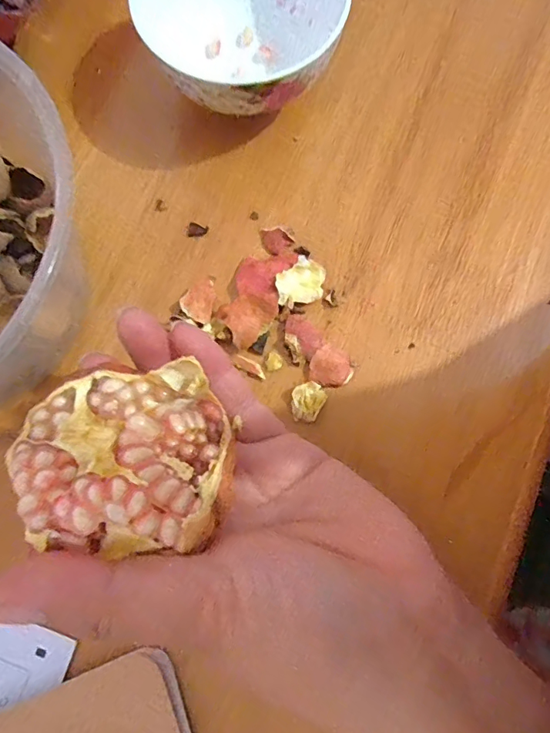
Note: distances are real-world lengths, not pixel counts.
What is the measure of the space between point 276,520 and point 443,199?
0.181m

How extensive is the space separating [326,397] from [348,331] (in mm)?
35

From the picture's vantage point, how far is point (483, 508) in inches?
8.15

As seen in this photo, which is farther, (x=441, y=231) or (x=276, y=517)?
(x=441, y=231)

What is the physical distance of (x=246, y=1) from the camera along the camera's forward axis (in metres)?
0.243

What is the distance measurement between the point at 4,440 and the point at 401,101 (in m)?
0.265

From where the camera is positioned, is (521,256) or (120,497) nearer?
(120,497)

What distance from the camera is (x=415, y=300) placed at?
22.8 cm

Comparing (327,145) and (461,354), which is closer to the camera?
(461,354)

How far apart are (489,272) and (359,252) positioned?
65 mm

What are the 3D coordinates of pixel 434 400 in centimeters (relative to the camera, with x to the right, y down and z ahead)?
(7.5, 1.6, 21.9)

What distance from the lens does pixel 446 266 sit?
23.2cm

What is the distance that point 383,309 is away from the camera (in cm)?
22.6

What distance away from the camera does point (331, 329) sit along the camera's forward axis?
223mm

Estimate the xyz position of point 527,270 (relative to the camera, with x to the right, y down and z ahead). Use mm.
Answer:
(124, -47, 229)

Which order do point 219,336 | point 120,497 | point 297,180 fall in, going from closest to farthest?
point 120,497
point 219,336
point 297,180

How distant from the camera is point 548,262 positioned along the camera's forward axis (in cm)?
22.9

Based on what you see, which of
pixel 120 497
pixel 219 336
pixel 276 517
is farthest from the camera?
pixel 219 336

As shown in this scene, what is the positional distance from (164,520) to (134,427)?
1.02 inches

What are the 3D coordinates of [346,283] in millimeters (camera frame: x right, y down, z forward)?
(35, -41, 229)

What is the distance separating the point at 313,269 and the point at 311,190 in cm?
4.7

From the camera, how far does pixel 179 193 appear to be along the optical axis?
0.239 metres

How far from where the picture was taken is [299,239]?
231 mm
